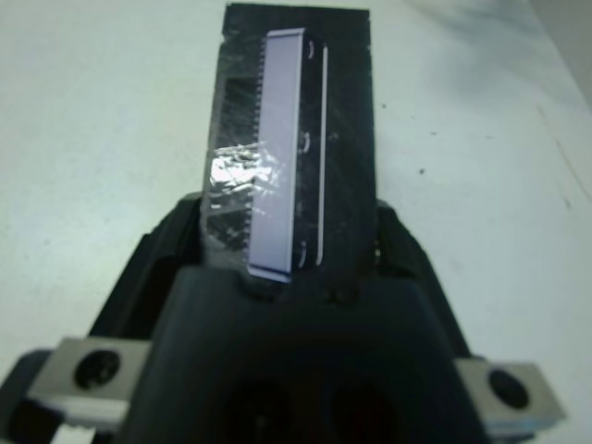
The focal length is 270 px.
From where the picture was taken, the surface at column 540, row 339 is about 5.6 inches away.
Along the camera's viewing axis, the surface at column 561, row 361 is 5.5 inches out.
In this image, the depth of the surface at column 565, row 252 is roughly 6.3 inches.
